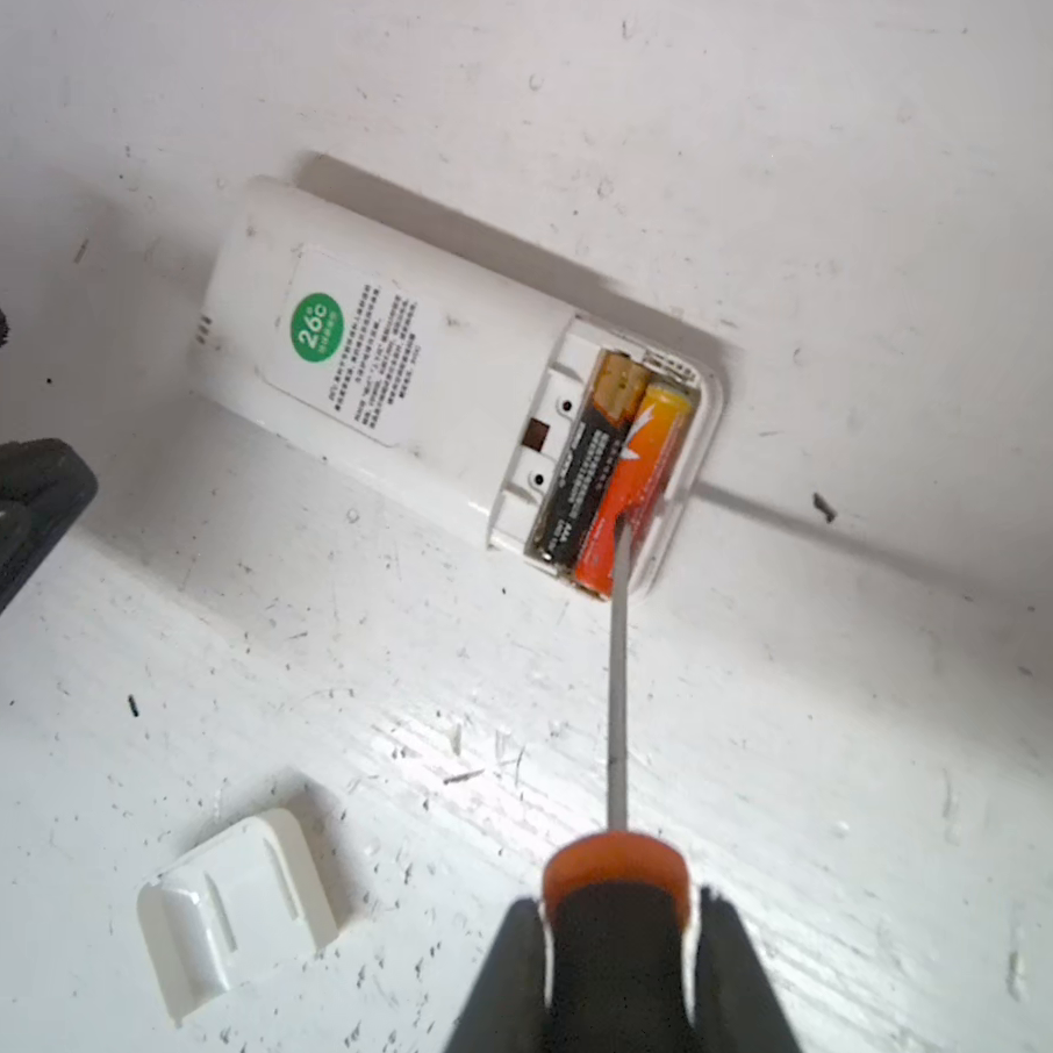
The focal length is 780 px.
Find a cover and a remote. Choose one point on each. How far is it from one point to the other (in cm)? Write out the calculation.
Cover: at (235, 911), depth ≈ 20.8 cm
Remote: at (258, 289), depth ≈ 18.9 cm
Offset in the image plane ≈ 15.1 cm
Depth offset = 20.8 - 18.9 = 1.9 cm
Total distance = sqrt(offset in the image plane^2 + depth offset^2) = sqrt(15.1^2 + 1.9^2) = 15.2 cm
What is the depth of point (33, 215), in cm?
24.4
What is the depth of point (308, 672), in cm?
20.3
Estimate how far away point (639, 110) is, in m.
0.18
